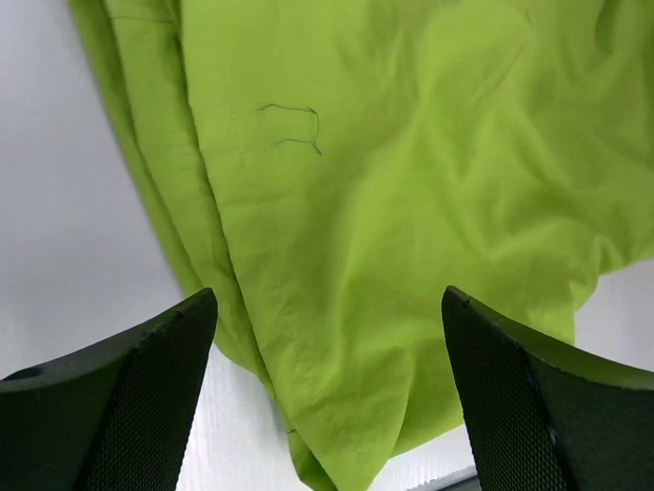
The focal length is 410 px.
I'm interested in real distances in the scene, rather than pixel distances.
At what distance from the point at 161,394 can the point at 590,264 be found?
31.5cm

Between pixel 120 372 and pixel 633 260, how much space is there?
0.404 meters

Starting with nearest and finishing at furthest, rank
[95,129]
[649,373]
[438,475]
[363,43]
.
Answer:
[649,373] → [95,129] → [363,43] → [438,475]

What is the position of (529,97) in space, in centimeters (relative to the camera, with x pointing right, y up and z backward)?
(13.9, 10.2, -28.0)

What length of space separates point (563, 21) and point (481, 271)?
19.4cm

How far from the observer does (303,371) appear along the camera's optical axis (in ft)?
0.665

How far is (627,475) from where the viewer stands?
60 millimetres

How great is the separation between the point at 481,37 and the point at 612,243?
0.200 m

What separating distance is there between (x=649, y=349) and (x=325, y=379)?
34.8 centimetres

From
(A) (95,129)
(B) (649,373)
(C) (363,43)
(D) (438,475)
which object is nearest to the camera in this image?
(B) (649,373)

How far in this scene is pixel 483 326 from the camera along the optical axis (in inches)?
4.20

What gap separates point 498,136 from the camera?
267 millimetres

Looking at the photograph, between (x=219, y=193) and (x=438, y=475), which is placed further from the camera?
(x=438, y=475)

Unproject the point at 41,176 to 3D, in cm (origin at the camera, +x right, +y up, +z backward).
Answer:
(-11.9, 2.9, -17.1)

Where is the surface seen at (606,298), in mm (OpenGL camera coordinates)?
(237, -45, -344)

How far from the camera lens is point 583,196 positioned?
0.996 ft

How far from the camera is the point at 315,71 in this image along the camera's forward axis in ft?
0.670

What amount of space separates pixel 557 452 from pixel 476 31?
25.2 cm

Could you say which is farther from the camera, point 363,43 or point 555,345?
point 363,43

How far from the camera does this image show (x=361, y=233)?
8.58 inches

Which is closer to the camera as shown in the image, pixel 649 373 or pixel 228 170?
pixel 649 373

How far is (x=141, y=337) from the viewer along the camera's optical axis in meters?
0.097

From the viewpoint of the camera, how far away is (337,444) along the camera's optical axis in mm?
206
